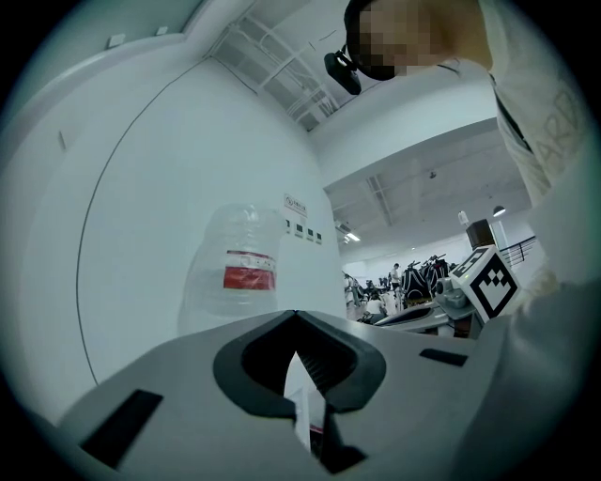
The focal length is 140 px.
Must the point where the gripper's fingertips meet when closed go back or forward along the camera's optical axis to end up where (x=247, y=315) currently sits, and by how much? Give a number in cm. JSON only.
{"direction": "forward", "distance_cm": 24.3}

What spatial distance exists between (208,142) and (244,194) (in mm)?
369

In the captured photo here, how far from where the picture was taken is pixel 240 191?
28.31 inches

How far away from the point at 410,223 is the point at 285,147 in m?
5.547

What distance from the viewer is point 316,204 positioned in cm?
144.4

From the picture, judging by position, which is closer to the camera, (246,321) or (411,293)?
(246,321)

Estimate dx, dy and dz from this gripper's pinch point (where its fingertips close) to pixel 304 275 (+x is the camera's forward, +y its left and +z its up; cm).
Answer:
(86.1, -2.4, -19.5)

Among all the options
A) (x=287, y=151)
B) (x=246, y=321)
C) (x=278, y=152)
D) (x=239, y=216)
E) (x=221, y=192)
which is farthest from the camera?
(x=287, y=151)

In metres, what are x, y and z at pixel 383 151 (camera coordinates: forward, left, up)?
(1.285, -0.924, 0.984)

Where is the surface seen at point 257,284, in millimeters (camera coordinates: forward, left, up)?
(374, 118, -122)

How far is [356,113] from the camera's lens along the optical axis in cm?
154.9

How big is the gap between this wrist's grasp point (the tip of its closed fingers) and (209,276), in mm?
351

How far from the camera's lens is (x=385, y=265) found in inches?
196.96

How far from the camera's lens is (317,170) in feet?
5.827

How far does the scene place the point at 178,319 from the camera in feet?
1.169

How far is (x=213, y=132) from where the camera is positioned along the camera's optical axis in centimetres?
63.4

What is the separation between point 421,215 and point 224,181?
20.485 ft

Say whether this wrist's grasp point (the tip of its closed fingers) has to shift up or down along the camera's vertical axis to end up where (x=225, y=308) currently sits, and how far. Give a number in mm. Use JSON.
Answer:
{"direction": "down", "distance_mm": 129}

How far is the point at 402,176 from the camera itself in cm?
315.3

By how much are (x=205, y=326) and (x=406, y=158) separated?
2.094 meters

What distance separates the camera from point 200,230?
0.507 m

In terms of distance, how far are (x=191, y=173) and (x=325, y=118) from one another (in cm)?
226.7

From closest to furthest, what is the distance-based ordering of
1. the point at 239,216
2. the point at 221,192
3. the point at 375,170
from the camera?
the point at 239,216 < the point at 221,192 < the point at 375,170

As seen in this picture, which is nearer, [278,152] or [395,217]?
[278,152]

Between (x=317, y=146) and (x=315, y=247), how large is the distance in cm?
168.8

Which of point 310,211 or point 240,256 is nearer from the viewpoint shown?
point 240,256

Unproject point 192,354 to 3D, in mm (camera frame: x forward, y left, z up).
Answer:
(44, 48, -51)
